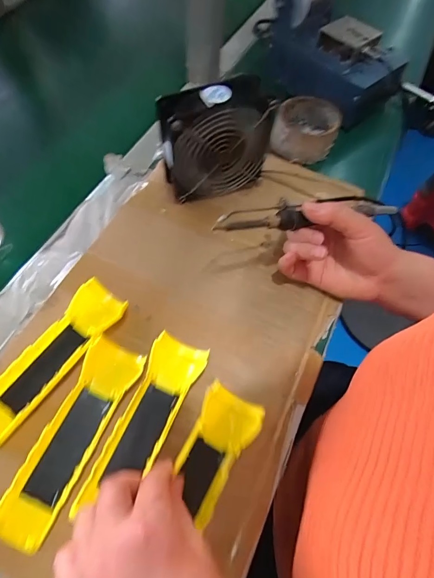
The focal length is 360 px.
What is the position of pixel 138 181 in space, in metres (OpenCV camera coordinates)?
(-0.103, -0.142, 0.471)

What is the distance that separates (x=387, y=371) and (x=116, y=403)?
0.739ft

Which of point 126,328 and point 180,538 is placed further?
point 126,328

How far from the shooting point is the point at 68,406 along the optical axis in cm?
30.9

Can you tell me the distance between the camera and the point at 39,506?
28.2 cm

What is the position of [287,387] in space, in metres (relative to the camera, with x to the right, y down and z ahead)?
(0.068, 0.095, 0.345)

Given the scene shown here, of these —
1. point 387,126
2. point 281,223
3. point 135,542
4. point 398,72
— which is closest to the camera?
point 135,542

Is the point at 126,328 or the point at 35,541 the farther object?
the point at 126,328

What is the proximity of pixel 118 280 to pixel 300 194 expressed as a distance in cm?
26.1

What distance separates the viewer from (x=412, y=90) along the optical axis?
0.551 meters

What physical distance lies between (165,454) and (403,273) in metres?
0.291

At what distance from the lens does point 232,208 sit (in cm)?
46.0

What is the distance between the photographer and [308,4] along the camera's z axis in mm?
534

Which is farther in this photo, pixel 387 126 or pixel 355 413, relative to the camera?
pixel 387 126

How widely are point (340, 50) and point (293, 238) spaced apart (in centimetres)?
33.5

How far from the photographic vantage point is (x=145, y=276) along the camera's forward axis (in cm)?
39.7

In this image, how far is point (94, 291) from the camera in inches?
14.30

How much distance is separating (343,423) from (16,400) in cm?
28.9

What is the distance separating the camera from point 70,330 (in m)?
0.355

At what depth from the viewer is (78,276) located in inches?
15.39

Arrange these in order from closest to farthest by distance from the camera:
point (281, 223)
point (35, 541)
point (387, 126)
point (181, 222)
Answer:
point (35, 541)
point (281, 223)
point (181, 222)
point (387, 126)

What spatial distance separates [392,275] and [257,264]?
0.141 meters

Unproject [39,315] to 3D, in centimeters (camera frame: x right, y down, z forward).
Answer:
(-18.2, 2.7, 36.5)
